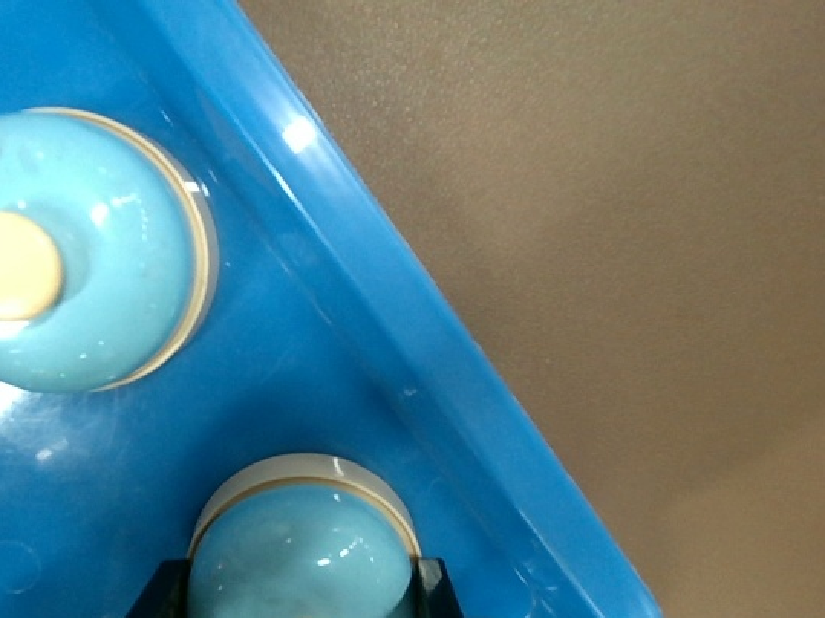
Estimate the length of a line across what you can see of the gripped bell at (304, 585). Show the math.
Physical size ~ 5.2 cm
Edge pixels: (189, 581), (409, 589)
Apparent size = sqrt((409 - 189)**2 + (589 - 581)**2) = 220 px
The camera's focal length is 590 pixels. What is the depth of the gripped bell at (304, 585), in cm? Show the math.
Distance from the camera = focal length * physical size / apparent size = 590 * 5.2 / 220 = 13.9 cm
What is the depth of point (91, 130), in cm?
11.1
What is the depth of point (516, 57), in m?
0.14
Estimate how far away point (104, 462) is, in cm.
16.0
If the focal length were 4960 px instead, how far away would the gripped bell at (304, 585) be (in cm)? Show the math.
Distance from the camera = focal length * physical size / apparent size = 4960 * 5.2 / 220 = 117.2 cm
